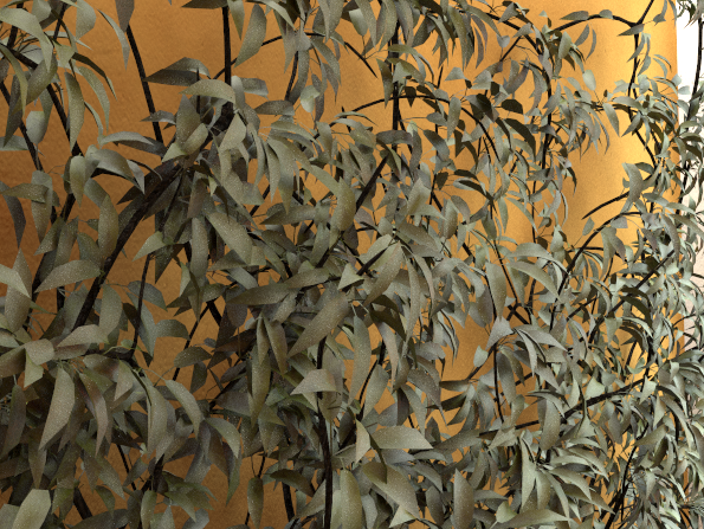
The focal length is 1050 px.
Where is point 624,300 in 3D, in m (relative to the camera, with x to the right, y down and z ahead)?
(0.47, 0.06, 1.81)

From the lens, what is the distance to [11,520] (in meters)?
0.85

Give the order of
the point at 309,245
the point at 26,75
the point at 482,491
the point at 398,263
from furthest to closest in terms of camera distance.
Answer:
the point at 482,491 → the point at 309,245 → the point at 26,75 → the point at 398,263

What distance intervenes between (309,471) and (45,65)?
0.59 meters

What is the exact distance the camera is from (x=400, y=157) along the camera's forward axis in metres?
1.51

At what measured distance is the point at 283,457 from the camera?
4.31ft

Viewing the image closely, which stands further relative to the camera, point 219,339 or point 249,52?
point 219,339

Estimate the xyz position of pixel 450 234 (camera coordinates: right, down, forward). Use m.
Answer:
(0.14, -0.04, 1.46)

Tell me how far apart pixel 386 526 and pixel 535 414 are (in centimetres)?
98

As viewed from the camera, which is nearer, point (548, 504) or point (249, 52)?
point (249, 52)

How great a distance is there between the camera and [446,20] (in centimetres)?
157

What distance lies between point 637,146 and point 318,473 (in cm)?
172

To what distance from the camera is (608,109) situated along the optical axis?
2.09 m

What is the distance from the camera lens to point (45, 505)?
847mm

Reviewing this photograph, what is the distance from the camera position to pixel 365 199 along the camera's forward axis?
1.39m

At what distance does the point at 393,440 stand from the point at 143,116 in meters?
0.69

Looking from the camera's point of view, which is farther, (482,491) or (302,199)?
(482,491)

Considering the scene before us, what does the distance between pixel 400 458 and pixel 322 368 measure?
1.14 ft

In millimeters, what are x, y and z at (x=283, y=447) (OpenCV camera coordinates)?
(-86, 229, 1308)

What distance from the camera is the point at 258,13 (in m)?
1.20

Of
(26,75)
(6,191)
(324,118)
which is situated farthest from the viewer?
(324,118)

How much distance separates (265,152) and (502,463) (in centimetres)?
79

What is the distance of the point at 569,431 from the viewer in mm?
1563
